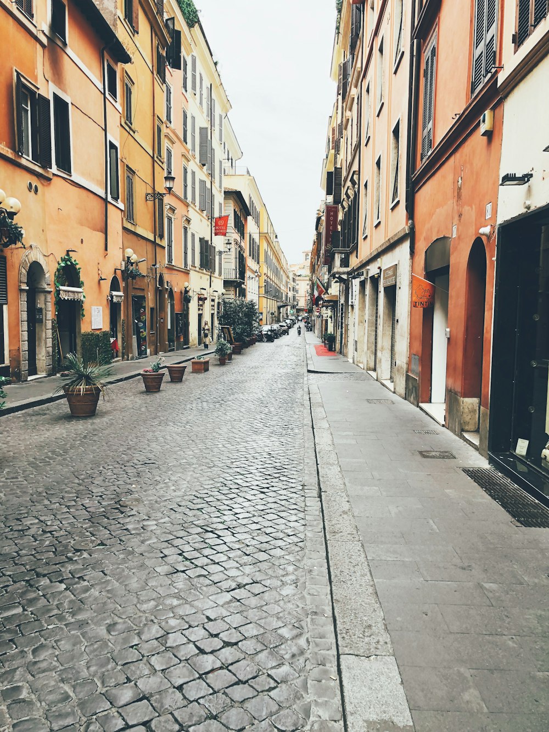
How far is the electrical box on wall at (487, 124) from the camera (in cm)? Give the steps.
Opposite edges: (487, 109), (486, 136)
Actual span ≈ 31.8 cm
Span in the image = √((487 - 486)² + (136 - 109)²) = 27 px
Focal length ≈ 550 px
Distance from the camera = focal length · actual span / span in the image = 550 · 31.8 / 27 = 647.8 cm
